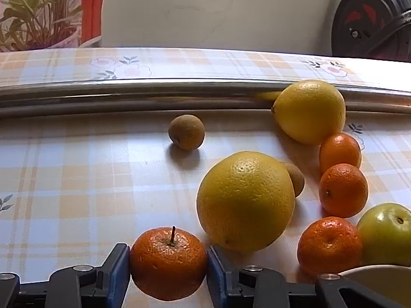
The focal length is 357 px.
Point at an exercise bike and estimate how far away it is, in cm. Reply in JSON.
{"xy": [391, 9], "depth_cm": 97.4}
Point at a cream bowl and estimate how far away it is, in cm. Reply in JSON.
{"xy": [387, 275], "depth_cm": 16.8}
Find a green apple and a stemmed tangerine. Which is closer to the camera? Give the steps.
Green apple: pixel (389, 233), depth ≈ 17.7 cm
Stemmed tangerine: pixel (168, 252), depth ≈ 14.0 cm
Comparison: 14.0 < 17.7
Closer to the camera: stemmed tangerine
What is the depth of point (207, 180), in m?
0.193
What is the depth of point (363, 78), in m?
0.420
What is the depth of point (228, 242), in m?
0.188
